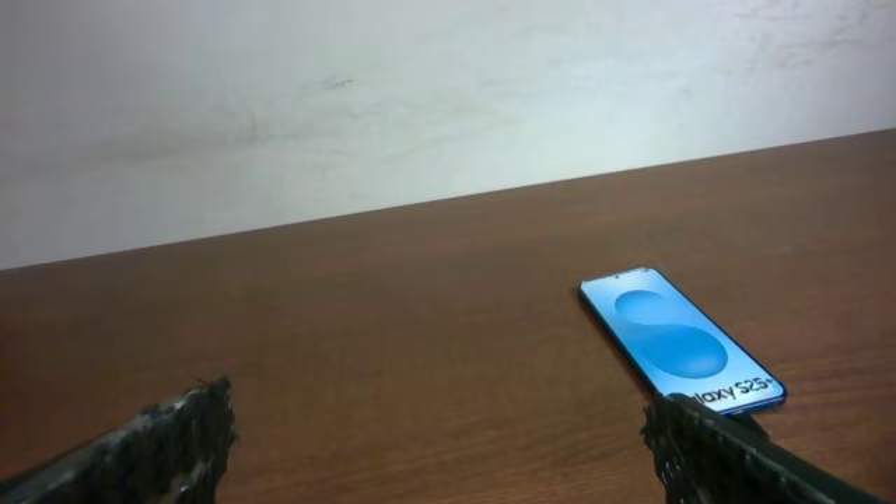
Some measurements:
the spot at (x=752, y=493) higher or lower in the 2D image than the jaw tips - Lower
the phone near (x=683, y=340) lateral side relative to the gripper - Right
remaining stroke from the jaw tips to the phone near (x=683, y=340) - 7.8 in
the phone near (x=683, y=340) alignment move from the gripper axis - 6.8 in right / 5.2 in down
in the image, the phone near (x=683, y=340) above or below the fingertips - Above
